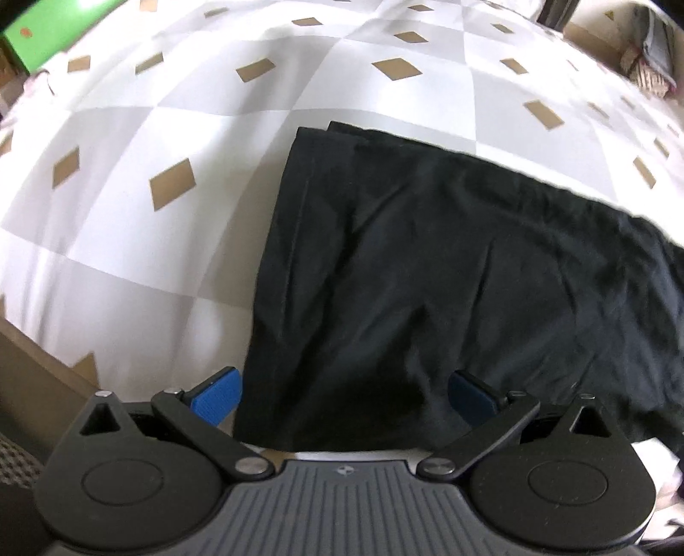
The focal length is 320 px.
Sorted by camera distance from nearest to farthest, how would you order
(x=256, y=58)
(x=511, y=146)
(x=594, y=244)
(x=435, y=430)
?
(x=435, y=430)
(x=594, y=244)
(x=511, y=146)
(x=256, y=58)

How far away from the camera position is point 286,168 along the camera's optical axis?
0.662ft

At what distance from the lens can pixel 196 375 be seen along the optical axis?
0.567 ft

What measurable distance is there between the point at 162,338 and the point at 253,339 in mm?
71

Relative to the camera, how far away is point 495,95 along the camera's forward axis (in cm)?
26.1

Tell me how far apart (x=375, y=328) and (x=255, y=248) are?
0.093m

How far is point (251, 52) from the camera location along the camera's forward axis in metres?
0.316

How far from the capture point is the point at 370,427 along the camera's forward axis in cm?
15.5

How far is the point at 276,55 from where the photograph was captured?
305 mm

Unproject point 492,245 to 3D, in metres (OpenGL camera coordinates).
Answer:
(0.097, 0.035, -0.191)

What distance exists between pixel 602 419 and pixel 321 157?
215mm

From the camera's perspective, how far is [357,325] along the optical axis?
0.570 feet

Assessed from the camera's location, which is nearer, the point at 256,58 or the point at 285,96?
the point at 285,96

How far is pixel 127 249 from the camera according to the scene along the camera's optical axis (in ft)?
0.710

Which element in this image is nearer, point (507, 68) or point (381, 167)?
point (381, 167)

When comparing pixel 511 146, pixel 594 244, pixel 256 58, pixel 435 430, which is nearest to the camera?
pixel 435 430

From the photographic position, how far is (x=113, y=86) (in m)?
0.278

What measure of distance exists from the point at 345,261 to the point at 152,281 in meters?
0.143

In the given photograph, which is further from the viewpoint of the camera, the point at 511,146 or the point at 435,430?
the point at 511,146

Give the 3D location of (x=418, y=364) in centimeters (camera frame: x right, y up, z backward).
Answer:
(4.0, -3.5, -16.5)

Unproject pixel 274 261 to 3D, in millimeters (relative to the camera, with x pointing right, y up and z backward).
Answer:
(-41, 22, -184)

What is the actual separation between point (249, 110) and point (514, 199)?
249mm

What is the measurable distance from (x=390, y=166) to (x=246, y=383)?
0.171m
